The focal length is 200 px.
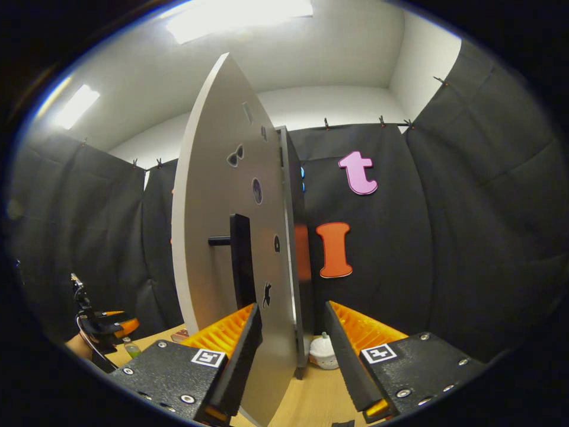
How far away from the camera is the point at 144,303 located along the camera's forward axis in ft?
2.971

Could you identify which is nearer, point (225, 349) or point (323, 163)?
point (225, 349)

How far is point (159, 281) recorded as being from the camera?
3.160 feet

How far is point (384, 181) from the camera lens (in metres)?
1.007

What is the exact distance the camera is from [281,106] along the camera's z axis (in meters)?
1.919

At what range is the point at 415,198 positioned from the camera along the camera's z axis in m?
0.923

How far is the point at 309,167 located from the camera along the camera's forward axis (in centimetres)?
113.8

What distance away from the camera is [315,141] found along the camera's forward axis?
117.0 cm

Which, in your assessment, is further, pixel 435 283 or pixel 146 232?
pixel 146 232

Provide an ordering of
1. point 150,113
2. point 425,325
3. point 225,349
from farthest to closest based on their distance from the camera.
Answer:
point 150,113 → point 425,325 → point 225,349

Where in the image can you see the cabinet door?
[230, 237]

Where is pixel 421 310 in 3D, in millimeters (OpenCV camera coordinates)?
(817, 650, 762)

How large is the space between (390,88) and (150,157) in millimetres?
3325

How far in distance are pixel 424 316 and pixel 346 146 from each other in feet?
4.409

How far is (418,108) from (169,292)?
2.903 m

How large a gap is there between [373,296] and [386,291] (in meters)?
0.082

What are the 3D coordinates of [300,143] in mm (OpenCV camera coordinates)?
(105, -525, 1163)

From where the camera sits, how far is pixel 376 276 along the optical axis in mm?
900
